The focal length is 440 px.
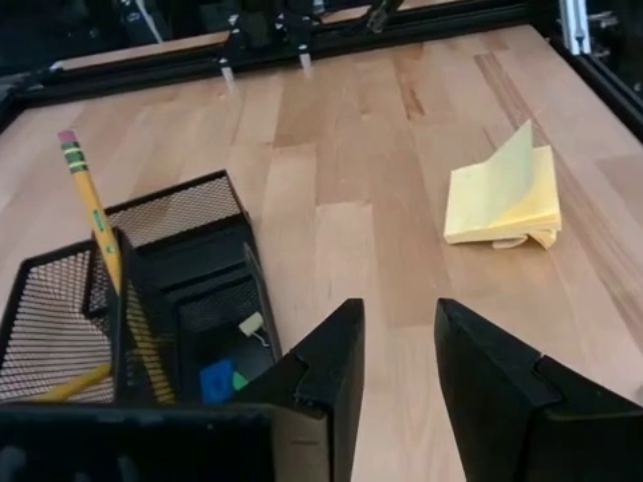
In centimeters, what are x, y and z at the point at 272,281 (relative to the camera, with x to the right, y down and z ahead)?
(-3.6, 3.1, 32.7)

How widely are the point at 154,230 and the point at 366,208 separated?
183 mm

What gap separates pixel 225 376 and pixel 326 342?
0.208 m

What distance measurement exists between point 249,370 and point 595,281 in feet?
0.755

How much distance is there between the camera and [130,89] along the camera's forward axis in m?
0.641

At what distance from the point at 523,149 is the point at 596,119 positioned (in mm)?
164

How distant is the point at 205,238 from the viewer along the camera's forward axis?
14.52 inches

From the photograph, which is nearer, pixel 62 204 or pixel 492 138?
pixel 492 138

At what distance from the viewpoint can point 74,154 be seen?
216 mm

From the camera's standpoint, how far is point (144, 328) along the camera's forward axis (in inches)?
8.82

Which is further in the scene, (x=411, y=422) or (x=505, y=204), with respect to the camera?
(x=505, y=204)

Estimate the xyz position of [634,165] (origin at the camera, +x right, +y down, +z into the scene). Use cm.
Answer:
(25.9, -6.3, 34.0)

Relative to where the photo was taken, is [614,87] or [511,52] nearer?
[614,87]

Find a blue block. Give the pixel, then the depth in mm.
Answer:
(219, 379), 268 mm

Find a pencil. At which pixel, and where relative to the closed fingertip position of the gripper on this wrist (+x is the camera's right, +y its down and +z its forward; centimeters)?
[86,188], offset (-13.2, -4.6, 11.0)

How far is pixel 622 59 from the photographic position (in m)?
0.581

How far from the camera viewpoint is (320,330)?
0.279ft

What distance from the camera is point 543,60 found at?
0.493m

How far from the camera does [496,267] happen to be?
0.295 meters
